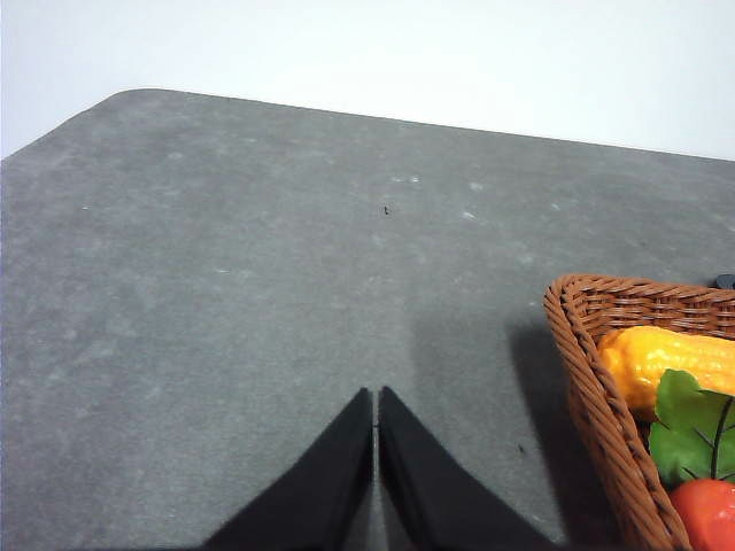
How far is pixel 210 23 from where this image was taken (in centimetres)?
67.0

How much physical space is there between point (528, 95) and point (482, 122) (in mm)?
69

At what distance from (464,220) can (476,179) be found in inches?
4.40

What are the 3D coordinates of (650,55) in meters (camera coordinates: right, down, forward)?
(0.351, -0.288, 0.687)

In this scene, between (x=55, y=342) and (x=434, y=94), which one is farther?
(x=434, y=94)

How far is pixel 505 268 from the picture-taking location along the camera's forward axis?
0.43 metres

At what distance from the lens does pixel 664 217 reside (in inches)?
21.88

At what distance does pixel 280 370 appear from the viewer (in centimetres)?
29.9

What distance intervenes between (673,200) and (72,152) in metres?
0.64

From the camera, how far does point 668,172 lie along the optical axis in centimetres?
68.3

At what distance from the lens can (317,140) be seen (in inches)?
24.66

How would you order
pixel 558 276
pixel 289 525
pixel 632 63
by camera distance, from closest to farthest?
1. pixel 289 525
2. pixel 558 276
3. pixel 632 63

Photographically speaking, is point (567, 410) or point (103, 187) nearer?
point (567, 410)

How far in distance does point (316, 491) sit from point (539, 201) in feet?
1.69

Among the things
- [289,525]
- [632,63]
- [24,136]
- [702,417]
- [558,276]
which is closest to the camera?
[289,525]

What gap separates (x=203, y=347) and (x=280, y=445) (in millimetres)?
85

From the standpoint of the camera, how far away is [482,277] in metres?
0.41

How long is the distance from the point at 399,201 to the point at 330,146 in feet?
0.50

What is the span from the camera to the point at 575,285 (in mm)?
291

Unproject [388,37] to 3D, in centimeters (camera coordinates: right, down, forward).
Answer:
(0.8, -30.7, 67.7)

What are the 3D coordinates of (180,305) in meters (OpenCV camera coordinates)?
(-0.129, 0.020, 0.336)

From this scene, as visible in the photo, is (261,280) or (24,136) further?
(24,136)

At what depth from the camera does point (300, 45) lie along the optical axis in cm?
68.3
